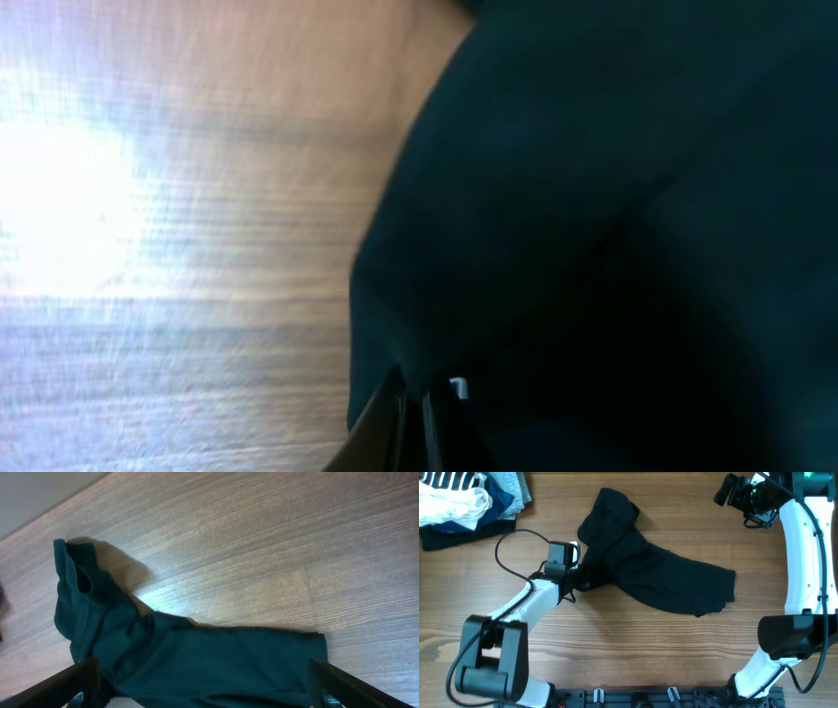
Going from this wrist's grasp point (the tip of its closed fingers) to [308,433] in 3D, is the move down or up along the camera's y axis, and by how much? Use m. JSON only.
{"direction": "down", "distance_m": 0.023}

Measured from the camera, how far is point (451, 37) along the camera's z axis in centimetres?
13.5

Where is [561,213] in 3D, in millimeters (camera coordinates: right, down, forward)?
(39, -6, 116)

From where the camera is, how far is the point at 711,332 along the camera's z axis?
11.9 cm

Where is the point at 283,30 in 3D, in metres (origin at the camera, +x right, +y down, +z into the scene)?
(-0.040, -0.061, 0.123)

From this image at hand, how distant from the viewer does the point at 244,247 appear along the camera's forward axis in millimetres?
119

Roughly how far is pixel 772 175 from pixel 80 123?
0.187 m

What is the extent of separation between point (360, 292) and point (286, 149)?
0.152 ft

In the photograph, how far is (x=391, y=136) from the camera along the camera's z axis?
0.425 feet

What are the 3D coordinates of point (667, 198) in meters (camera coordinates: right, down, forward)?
(0.068, -0.010, 0.115)

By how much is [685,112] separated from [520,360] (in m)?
0.081

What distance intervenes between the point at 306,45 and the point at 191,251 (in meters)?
0.067

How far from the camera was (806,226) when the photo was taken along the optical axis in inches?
4.62

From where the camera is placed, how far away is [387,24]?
130 mm

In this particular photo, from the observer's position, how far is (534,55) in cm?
10.9

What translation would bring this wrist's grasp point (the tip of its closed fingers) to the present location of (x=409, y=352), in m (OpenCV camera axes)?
(-0.001, -0.005, 0.011)

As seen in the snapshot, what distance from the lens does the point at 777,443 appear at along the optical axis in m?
0.134

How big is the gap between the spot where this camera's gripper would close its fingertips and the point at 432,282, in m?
0.029

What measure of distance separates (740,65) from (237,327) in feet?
0.509

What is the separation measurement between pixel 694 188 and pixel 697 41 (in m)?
0.039

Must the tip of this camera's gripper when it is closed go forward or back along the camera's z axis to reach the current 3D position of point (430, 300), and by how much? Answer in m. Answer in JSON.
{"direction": "forward", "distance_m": 0.019}

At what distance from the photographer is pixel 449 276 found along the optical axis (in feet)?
0.377
